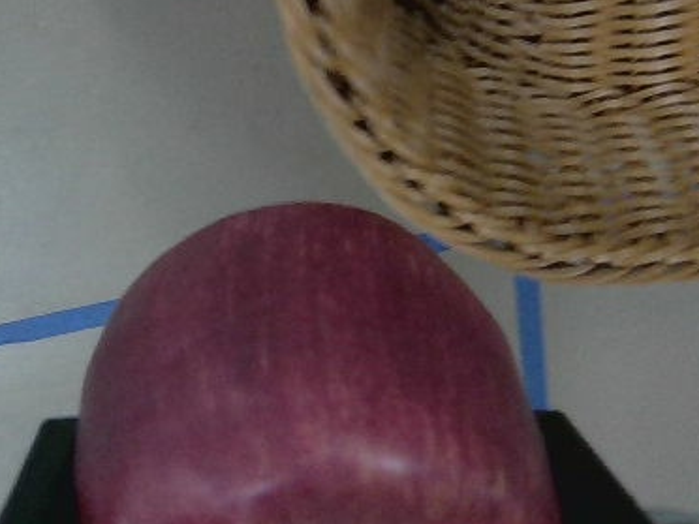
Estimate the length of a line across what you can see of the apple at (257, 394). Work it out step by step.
Real span ≈ 6.5 cm
Edge pixels: (83, 394), (523, 394)
Span in the image = 523 - 83 = 440 px
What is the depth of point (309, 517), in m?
0.107
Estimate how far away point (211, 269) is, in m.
0.134
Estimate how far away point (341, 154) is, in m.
0.313
